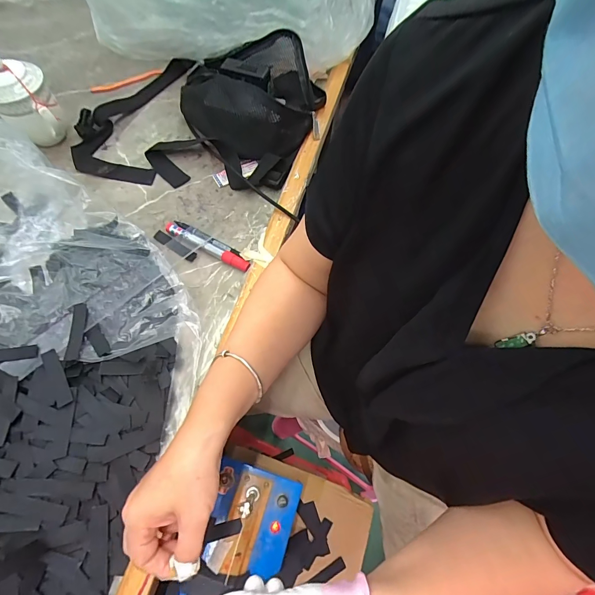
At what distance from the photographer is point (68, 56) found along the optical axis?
2.127 ft

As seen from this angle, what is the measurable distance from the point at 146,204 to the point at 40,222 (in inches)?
5.60

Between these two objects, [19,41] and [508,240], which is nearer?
[508,240]

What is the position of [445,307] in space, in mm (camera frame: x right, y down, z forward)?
(97, 7, 226)

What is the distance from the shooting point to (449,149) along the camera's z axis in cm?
19.7

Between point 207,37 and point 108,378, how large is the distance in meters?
0.56

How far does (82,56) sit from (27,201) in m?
0.36

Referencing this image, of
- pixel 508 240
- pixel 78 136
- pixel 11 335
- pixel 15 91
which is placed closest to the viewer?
pixel 508 240

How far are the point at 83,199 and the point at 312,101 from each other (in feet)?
1.24

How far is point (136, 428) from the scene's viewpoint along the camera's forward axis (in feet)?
1.26

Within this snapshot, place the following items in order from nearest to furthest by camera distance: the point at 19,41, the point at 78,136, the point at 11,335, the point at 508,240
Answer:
the point at 508,240 < the point at 11,335 < the point at 78,136 < the point at 19,41

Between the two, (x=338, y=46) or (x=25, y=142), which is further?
(x=338, y=46)

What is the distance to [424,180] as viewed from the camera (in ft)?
0.69

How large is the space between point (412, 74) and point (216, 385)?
0.28m

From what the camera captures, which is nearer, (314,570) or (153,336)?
(153,336)

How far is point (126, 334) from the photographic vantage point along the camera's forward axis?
16.42 inches

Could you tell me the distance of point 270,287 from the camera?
0.36 metres

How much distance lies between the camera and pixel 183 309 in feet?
1.43

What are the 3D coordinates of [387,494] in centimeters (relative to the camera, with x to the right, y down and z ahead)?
(13.8, 30.1, 52.5)

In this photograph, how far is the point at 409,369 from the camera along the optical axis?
264mm

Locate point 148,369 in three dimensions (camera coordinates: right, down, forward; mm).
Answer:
(-180, 87, 415)

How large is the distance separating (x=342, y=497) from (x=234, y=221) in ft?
1.50

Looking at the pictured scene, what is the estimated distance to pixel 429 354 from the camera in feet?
0.81
